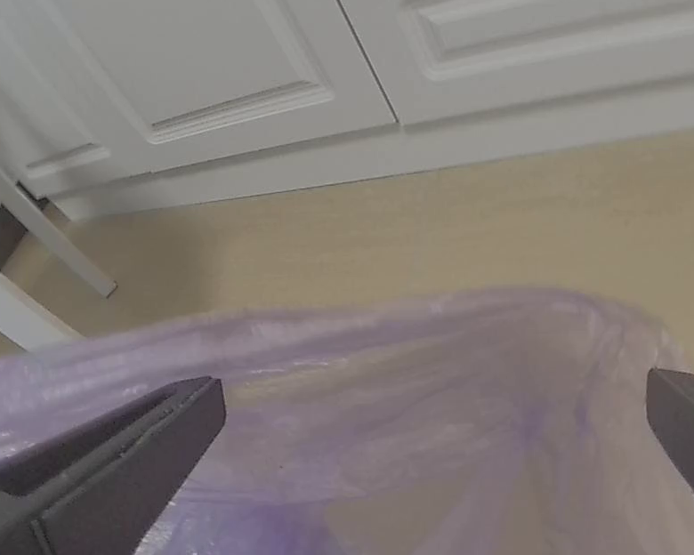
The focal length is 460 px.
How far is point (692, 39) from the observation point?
0.28 metres

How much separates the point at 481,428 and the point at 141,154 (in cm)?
56.8

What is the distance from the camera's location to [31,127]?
0.67 m

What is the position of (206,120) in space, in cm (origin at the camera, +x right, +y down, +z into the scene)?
(-17.6, -18.3, 53.8)

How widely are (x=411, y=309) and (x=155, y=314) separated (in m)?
0.36

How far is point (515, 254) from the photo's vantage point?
0.41 meters

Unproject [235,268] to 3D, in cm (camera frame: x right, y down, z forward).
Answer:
(-14.0, -0.9, 59.0)

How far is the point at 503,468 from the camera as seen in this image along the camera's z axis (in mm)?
306

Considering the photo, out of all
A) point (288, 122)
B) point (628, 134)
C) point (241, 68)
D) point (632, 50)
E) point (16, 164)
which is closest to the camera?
point (632, 50)

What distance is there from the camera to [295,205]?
60.4 centimetres

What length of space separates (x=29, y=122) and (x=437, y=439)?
0.75 m

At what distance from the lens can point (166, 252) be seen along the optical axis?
0.68 metres

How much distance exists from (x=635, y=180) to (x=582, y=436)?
0.25 m

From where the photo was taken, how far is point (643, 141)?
1.290ft

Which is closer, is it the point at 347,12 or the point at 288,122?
the point at 347,12

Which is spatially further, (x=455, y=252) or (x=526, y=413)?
(x=455, y=252)

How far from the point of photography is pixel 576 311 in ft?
1.11

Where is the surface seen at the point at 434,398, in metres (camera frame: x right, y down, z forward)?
(0.066, 0.095, 0.361)

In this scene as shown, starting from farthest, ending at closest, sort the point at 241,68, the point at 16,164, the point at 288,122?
the point at 16,164
the point at 288,122
the point at 241,68

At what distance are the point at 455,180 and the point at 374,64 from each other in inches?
6.45

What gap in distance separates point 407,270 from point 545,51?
24.8 cm

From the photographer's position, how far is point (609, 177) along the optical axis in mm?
397

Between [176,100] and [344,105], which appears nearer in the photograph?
[344,105]
